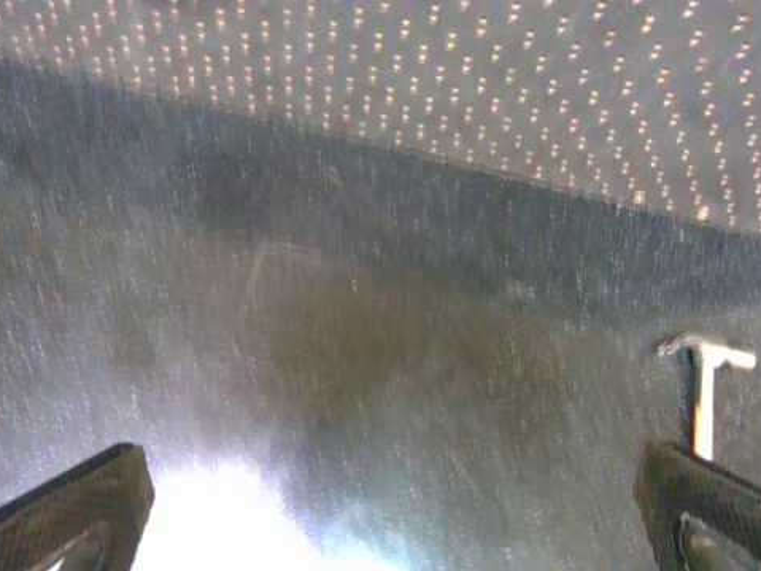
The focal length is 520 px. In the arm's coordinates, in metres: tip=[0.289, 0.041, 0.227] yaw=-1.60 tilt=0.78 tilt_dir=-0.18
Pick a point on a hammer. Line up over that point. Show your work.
Hammer: pixel (701, 390)
Going straight down, the gripper lands at: (340, 441)
Gap right in the image ≈ 0.244 m
Gap up in the image ≈ 0.038 m
Image right, in the arm's axes = (cos(yaw), sin(yaw)) = (cos(-1.60), sin(-1.60)) = (-0.029, -1.000)
Image up, in the arm's axes = (-sin(yaw), cos(yaw)) = (1.000, -0.029)
Move = gap right * image right + gap up * image up = 0.244 * (-0.029, -1.000) + 0.038 * (1.000, -0.029) = (0.031, -0.245) m
New position = tip + move = (0.289, 0.041) + (0.031, -0.245) = (0.320, -0.204) m
Distance to move = sqrt(0.031^2 + (-0.245)^2) = 0.247 m
Lined up before the move (within 0.02 m)? 0.247 >= 0.02, so no
